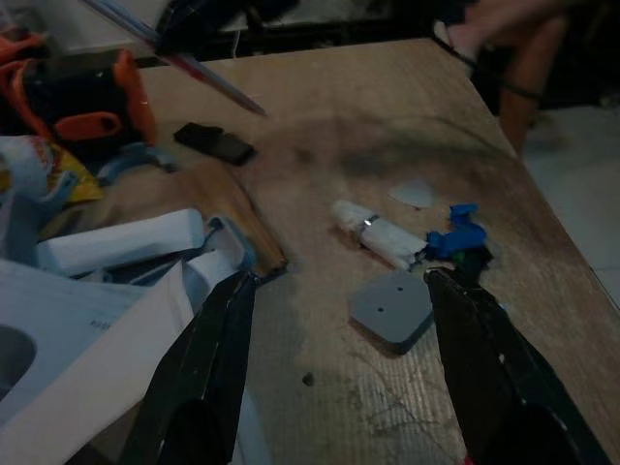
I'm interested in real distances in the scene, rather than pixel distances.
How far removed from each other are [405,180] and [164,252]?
0.623 ft

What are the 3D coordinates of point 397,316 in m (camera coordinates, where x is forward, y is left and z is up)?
(0.225, -0.048, -0.050)

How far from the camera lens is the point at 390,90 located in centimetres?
40.6

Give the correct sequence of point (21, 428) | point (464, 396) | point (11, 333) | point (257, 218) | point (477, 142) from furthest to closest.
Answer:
point (477, 142) > point (257, 218) > point (11, 333) > point (21, 428) > point (464, 396)

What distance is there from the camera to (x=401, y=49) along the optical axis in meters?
0.47

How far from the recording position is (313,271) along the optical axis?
260mm

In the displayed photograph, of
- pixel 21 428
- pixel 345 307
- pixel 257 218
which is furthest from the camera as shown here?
pixel 257 218

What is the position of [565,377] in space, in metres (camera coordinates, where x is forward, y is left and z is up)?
(0.206, -0.134, -0.079)

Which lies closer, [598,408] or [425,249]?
[598,408]

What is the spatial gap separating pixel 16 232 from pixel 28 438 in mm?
161

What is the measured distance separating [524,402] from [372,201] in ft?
0.79

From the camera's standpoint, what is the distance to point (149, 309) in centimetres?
15.4

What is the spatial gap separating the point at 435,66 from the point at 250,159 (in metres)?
0.25

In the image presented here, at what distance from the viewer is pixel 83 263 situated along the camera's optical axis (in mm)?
250

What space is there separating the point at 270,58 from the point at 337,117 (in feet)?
0.51

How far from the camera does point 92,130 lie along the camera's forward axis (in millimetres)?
322

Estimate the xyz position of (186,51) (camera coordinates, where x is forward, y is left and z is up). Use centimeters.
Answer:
(21.5, 7.2, 9.9)

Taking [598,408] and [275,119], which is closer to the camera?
[598,408]

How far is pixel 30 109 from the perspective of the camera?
305 mm

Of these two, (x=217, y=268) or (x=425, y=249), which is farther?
(x=425, y=249)

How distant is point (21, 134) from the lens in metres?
0.34

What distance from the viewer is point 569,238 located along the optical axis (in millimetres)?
267

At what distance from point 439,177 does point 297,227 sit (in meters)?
0.12
